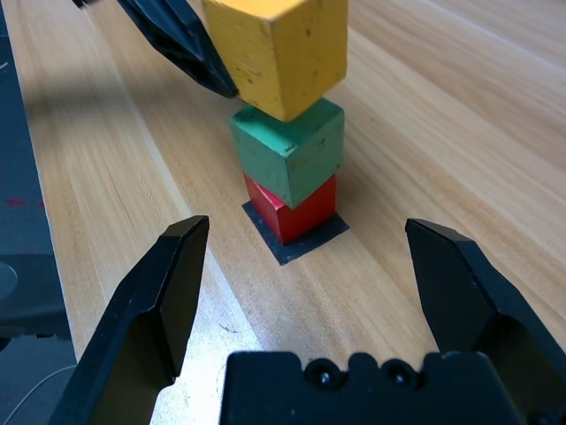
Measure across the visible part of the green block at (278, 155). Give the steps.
Physical size ≈ 5.5 cm
Opposite edges: (240, 160), (342, 149)
Size in pixels = √((342 - 240)² + (160 - 149)²) = 103 px
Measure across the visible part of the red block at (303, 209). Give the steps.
Physical size ≈ 4.9 cm
Opposite edges: (257, 208), (334, 210)
Size in pixels = √((334 - 257)² + (210 - 208)²) = 77 px
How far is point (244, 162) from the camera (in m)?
0.194
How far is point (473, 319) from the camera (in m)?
0.087
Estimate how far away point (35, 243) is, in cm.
117.5
